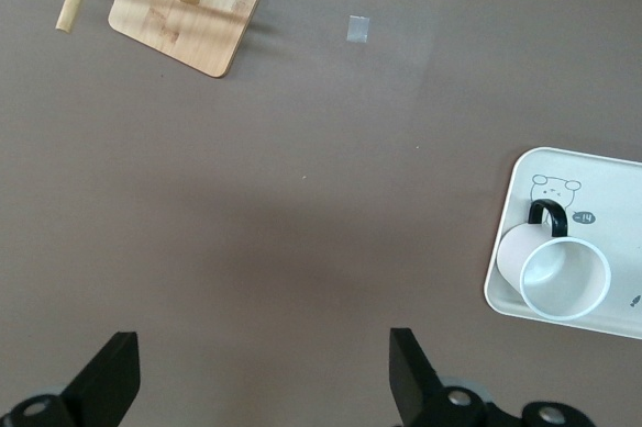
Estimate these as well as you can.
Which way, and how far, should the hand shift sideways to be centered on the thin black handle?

right 298 mm

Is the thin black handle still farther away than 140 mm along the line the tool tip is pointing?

yep

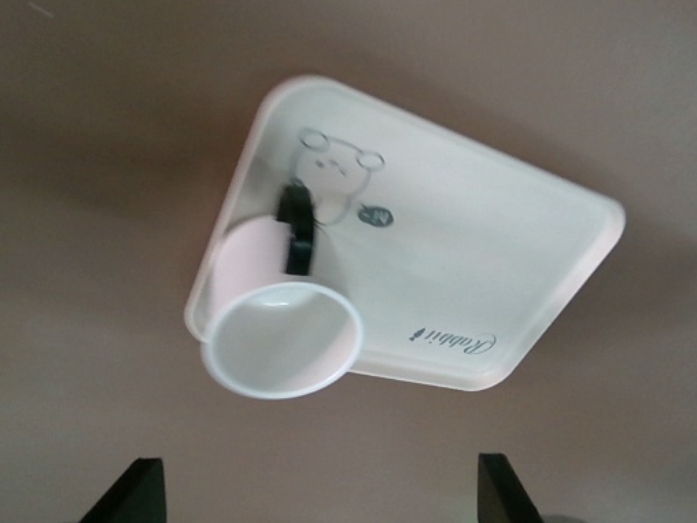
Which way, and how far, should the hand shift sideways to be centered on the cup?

left 42 mm

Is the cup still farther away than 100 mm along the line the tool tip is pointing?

yep

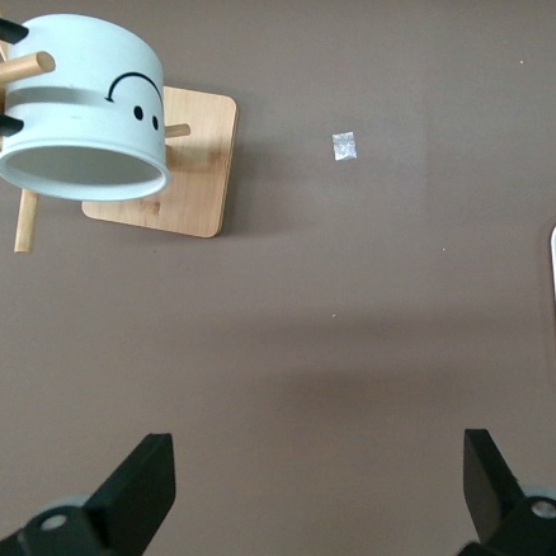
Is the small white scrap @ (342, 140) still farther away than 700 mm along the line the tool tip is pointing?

nope

